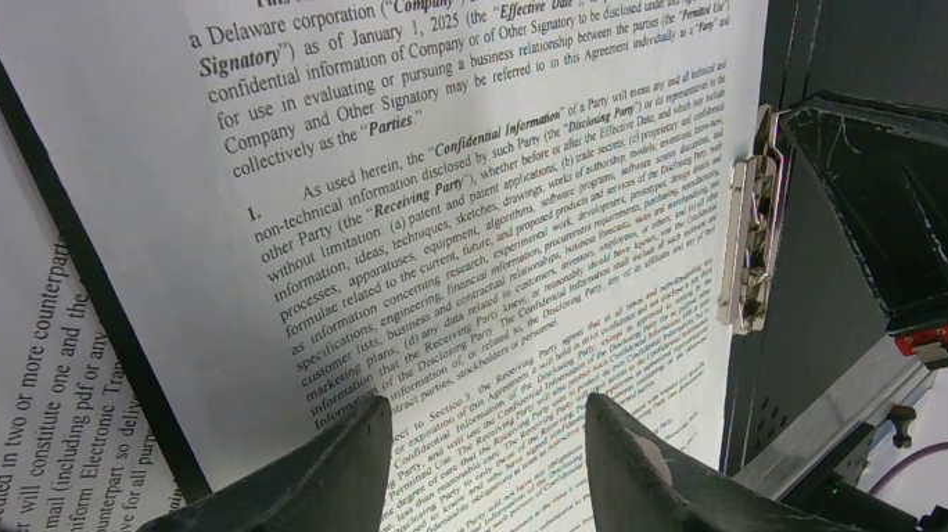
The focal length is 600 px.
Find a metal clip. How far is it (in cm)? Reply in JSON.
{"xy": [760, 172], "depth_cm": 22.4}
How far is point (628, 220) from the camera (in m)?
0.189
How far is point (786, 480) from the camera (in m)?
0.409
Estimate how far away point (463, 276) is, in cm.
15.5
